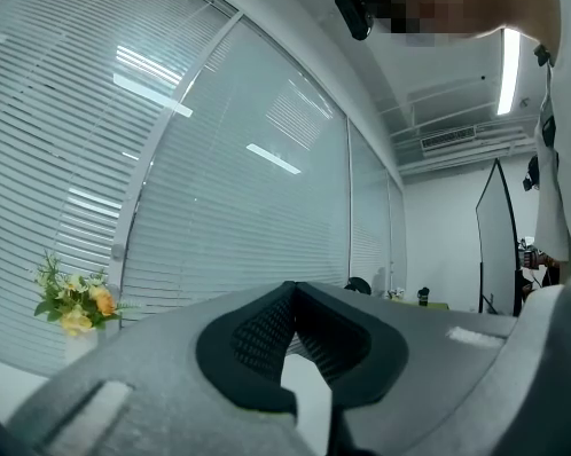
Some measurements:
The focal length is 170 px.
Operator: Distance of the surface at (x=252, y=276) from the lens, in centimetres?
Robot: 60.4 centimetres.
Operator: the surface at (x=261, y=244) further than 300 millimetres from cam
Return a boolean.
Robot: True
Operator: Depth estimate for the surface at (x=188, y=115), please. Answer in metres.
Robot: 0.441 metres.
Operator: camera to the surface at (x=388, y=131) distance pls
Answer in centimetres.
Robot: 248.2 centimetres.
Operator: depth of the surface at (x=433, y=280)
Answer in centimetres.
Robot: 217.9 centimetres.
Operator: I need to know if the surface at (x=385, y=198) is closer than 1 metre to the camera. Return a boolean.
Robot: False
